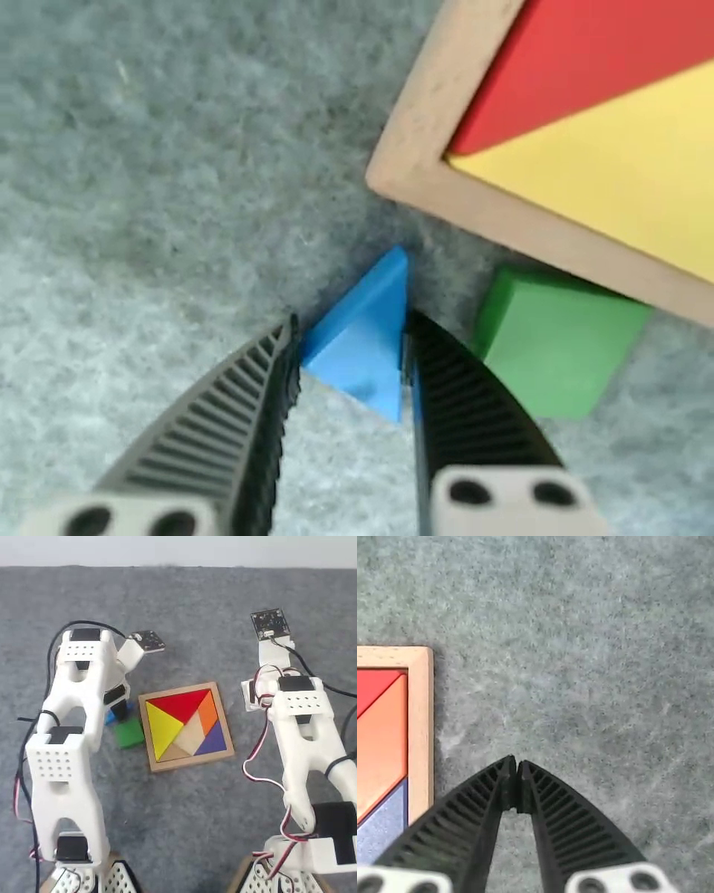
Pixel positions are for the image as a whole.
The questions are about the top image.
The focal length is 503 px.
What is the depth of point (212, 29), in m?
0.088
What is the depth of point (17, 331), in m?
0.113
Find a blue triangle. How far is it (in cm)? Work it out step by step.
Location: (362, 341)
Edges: (308, 329), (402, 334)
Size in pixels = √((402 - 308)² + (334 - 329)²) = 94 px
Real size ≈ 2.2 cm
Distance = focal length · real size / size in pixels = 503 · 2.2 / 94 = 11.8 cm
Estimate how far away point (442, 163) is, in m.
0.093
